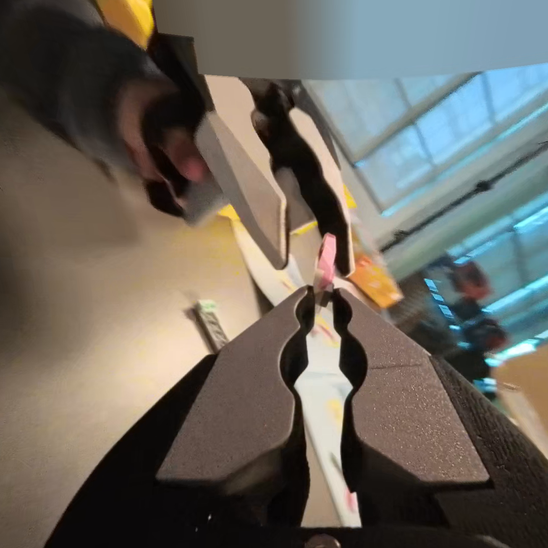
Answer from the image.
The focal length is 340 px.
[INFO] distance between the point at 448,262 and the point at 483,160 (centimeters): 113
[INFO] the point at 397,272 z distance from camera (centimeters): 391
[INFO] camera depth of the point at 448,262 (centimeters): 387
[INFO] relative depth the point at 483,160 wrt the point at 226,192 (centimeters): 332
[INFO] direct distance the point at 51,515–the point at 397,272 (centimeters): 411
